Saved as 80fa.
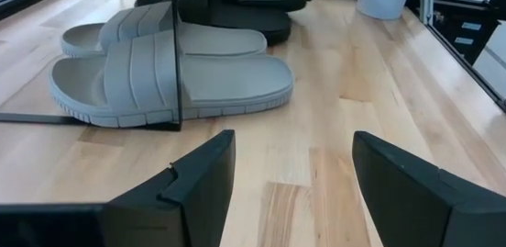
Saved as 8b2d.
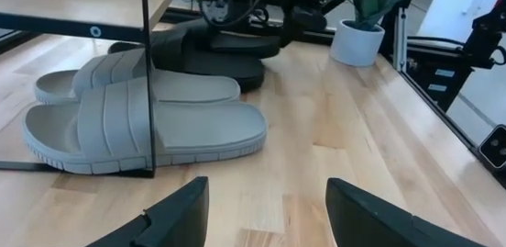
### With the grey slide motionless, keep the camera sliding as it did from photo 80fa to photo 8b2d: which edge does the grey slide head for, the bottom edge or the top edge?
the bottom edge

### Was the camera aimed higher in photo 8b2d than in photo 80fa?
yes

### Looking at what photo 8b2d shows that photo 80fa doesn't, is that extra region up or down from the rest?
up

